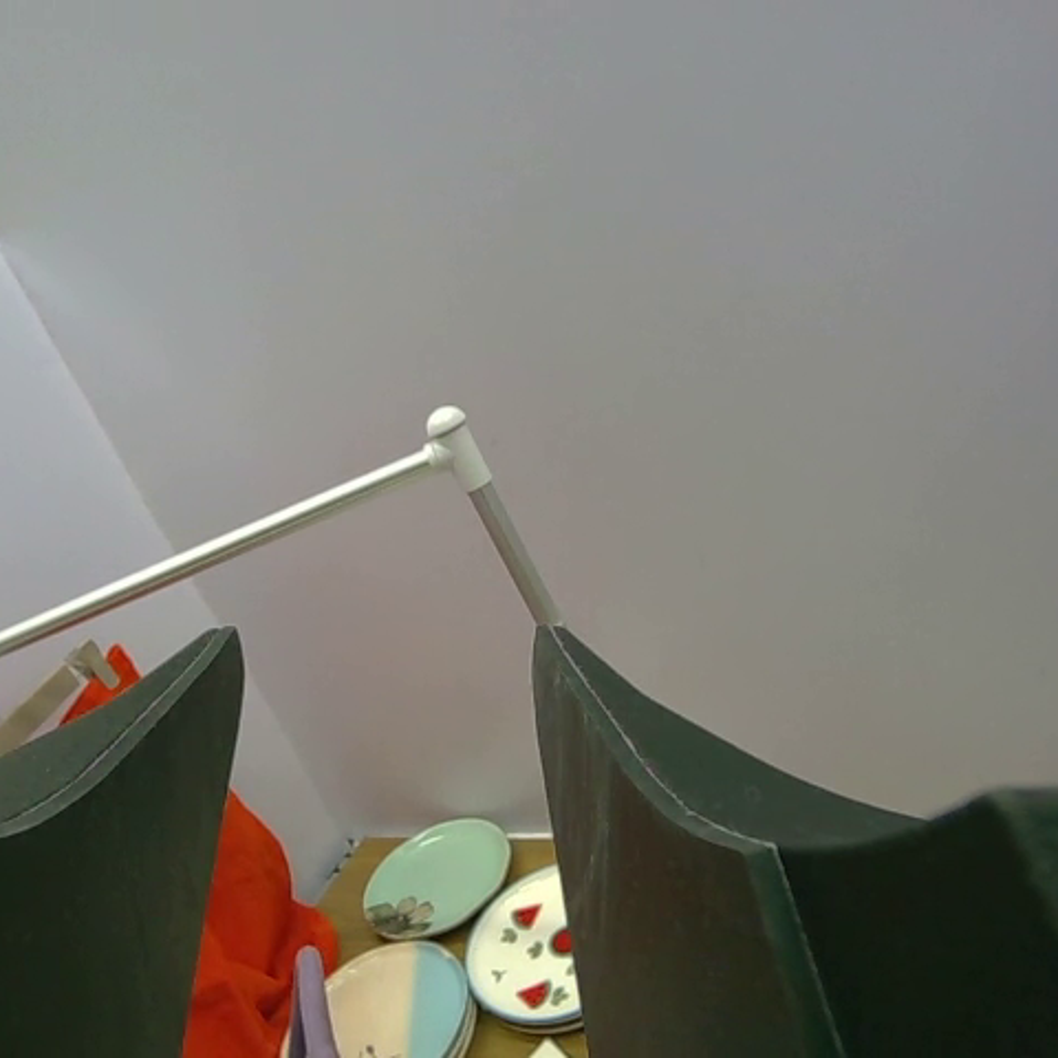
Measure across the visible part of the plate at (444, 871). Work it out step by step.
Physical span ≈ 19.5 cm
Opposite edges: (368, 921), (506, 839)
Span in the image = √((506 - 368)² + (921 - 839)²) = 161 px
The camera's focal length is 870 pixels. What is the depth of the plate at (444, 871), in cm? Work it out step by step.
Depth = focal length × physical span / span in the image = 870 × 19.5 / 161 = 105.4 cm
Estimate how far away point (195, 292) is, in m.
0.956
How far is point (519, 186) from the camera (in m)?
0.740
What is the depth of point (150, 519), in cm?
113.8
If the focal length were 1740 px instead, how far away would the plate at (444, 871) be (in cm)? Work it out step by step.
Depth = focal length × physical span / span in the image = 1740 × 19.5 / 161 = 210.7 cm
